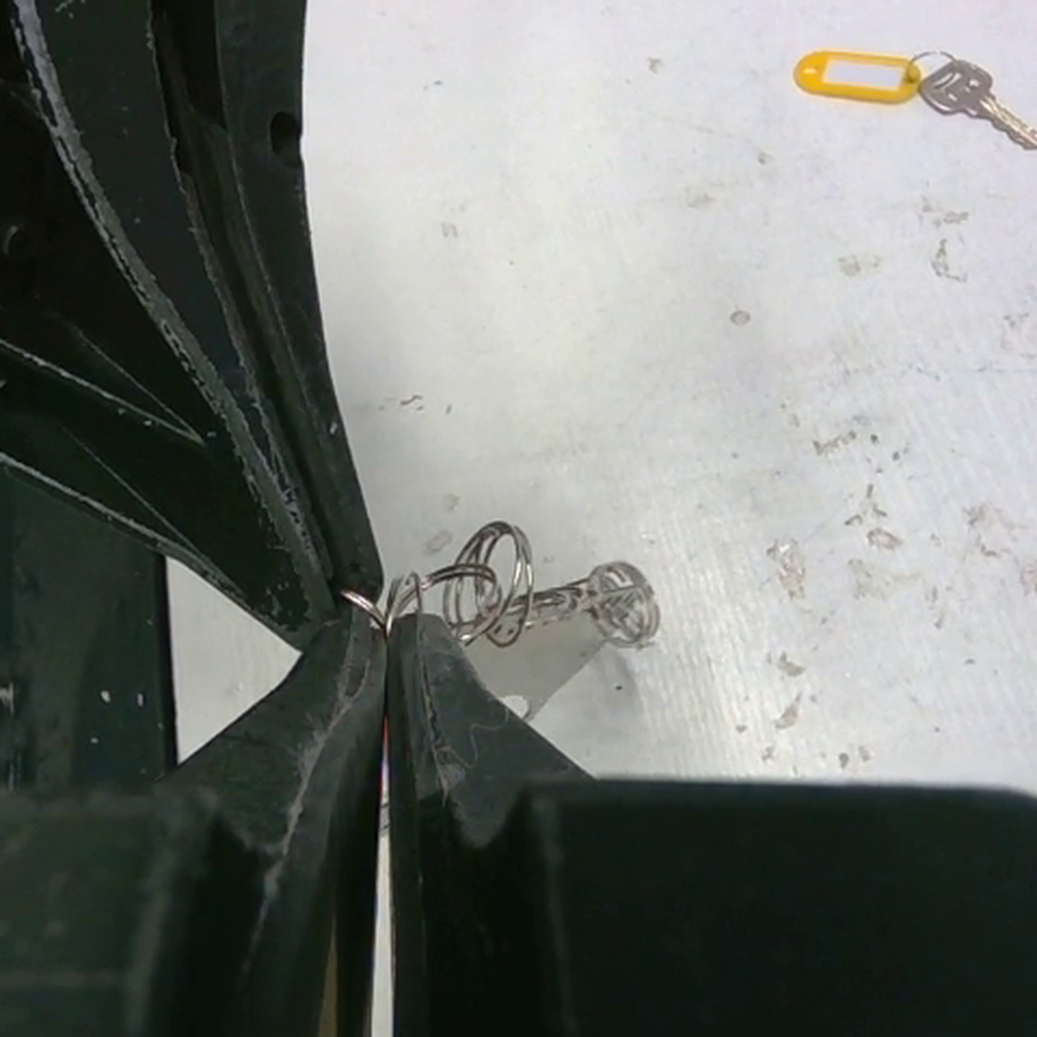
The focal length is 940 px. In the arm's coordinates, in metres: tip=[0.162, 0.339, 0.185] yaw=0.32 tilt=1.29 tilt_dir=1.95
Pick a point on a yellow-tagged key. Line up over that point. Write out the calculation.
Yellow-tagged key: pixel (860, 76)
Going straight down, the gripper lands at: (514, 784)
Offset right in the picture ~ 0.161 m
Offset up in the picture ~ 0.280 m
Picture right, in the arm's axes = (cos(yaw), sin(yaw)) = (cos(0.32), sin(0.32)) = (0.949, 0.315)
Picture up, in the arm's axes = (-sin(yaw), cos(yaw)) = (-0.315, 0.949)
Move = offset right * picture right + offset up * picture up = 0.161 * (0.949, 0.315) + 0.280 * (-0.315, 0.949) = (0.065, 0.316) m
Target = tip + move = (0.162, 0.339) + (0.065, 0.316) = (0.227, 0.655) m
Distance to move = sqrt(0.065**2 + 0.316**2) = 0.323 m
Lined up before moving (within 0.02 m)? 0.323 >= 0.02, so no
